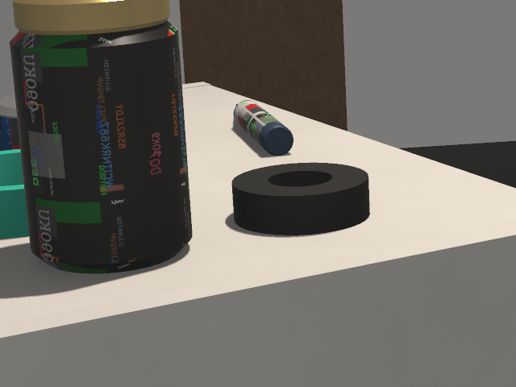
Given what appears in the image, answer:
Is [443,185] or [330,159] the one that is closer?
[443,185]

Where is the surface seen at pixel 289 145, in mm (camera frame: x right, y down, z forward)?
(18, -28, 794)

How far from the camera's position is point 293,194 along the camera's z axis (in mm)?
631

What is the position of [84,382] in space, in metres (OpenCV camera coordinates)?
(-0.069, 0.075, 0.537)

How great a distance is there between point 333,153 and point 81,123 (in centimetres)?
25.4

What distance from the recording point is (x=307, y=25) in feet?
11.55

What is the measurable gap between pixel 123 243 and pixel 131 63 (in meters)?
0.08

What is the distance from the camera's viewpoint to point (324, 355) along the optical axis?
582 millimetres

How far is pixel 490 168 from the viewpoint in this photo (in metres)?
5.07

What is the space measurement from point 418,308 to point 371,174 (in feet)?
0.51

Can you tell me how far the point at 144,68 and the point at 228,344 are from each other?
0.12m

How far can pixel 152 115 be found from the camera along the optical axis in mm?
579

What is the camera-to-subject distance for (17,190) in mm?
650

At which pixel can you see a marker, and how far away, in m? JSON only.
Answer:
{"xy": [264, 127], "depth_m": 0.799}

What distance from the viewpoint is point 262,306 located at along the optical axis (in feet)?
1.85

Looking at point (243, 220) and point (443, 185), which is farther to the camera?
point (443, 185)

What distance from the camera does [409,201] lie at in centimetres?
68.0

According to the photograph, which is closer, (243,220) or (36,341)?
(36,341)
